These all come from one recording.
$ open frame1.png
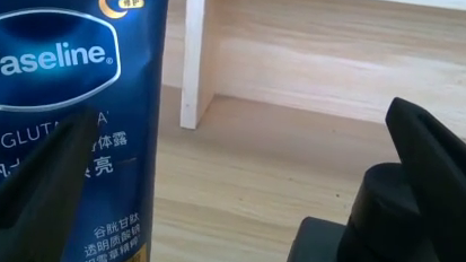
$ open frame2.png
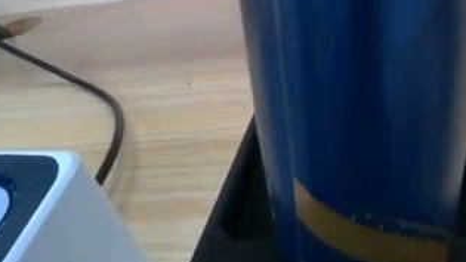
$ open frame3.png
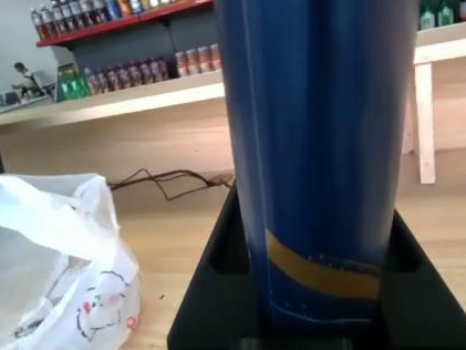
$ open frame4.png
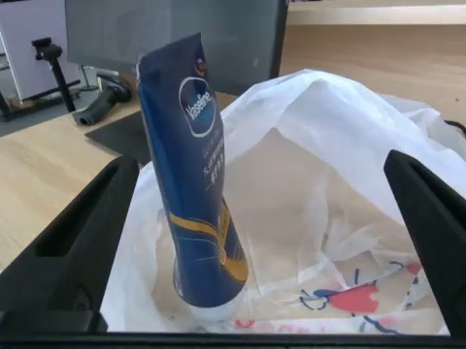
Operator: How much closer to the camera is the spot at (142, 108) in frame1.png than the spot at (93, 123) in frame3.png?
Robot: 0.595m.
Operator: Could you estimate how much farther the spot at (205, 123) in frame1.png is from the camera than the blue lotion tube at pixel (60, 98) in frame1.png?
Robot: Approx. 0.302m.
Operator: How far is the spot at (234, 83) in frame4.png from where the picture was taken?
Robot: Approx. 0.332m.
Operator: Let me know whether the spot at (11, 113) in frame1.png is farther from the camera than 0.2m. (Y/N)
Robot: N.
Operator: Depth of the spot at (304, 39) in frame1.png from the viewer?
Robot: Approx. 0.425m.
